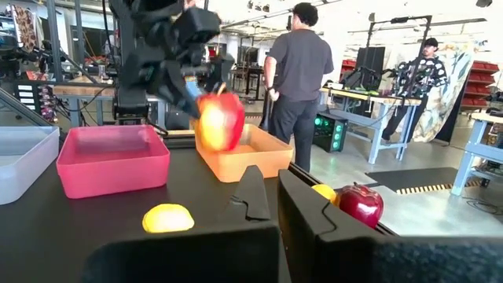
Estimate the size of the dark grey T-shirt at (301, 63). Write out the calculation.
True size ~ 48.9 cm
Opposite edges: (295, 31), (309, 99)
Apparent size = sqrt((309 - 295)**2 + (99 - 31)**2) = 69 px
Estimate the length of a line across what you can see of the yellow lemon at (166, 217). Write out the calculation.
True size ~ 6.5 cm
Opposite edges: (143, 219), (191, 216)
Apparent size = sqrt((191 - 143)**2 + (219 - 216)**2) = 48 px
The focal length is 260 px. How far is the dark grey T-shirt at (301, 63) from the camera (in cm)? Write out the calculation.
Depth = focal length * true size / apparent size = 260 * 48.9 / 69 = 184.3 cm
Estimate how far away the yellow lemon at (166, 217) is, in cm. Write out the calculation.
Depth = focal length * true size / apparent size = 260 * 6.5 / 48 = 35.2 cm
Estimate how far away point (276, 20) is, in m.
5.05
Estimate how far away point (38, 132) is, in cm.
60.4
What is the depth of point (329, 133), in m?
3.66
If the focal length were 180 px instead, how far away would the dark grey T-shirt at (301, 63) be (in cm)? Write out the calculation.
Depth = focal length * true size / apparent size = 180 * 48.9 / 69 = 127.6 cm
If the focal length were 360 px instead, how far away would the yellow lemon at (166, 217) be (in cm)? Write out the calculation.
Depth = focal length * true size / apparent size = 360 * 6.5 / 48 = 48.8 cm
